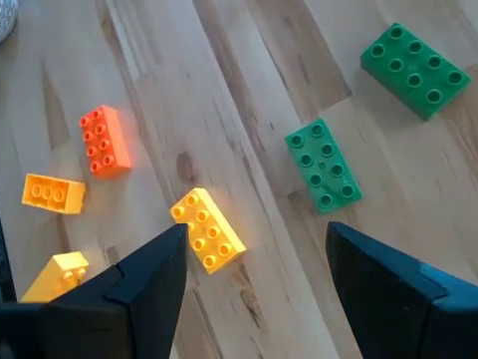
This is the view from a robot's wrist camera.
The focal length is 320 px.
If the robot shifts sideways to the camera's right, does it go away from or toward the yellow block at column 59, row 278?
Away from
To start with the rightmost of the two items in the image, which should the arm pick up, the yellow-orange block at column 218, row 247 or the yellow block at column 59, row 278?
The yellow-orange block
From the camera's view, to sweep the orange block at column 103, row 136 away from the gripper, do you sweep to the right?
No
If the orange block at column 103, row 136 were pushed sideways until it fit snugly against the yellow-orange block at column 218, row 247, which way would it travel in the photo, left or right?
Right
